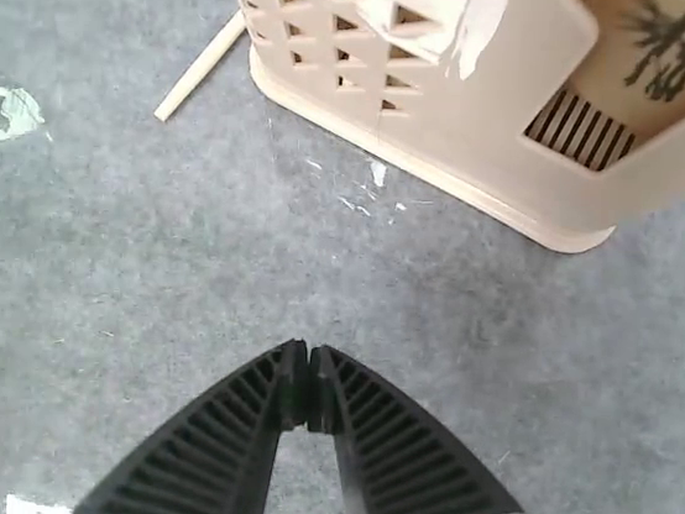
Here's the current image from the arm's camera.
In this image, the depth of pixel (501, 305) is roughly 19.2 cm.
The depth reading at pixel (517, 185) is 17.1 cm.
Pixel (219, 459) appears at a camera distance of 9.0 cm.
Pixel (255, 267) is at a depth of 19.4 cm.
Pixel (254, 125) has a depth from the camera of 20.3 cm.
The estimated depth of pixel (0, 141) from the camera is 20.2 cm.
